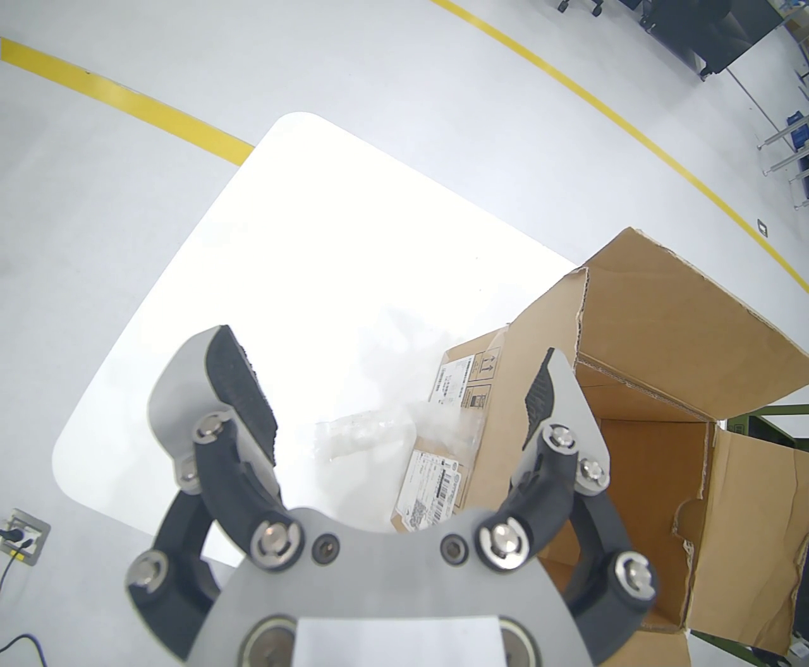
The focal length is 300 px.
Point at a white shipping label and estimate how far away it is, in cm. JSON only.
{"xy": [453, 376], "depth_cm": 38.0}
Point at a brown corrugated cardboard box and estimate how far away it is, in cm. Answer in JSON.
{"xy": [667, 355], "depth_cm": 28.6}
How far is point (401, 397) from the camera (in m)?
0.413
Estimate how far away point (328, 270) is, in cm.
42.2
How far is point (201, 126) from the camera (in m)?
1.025
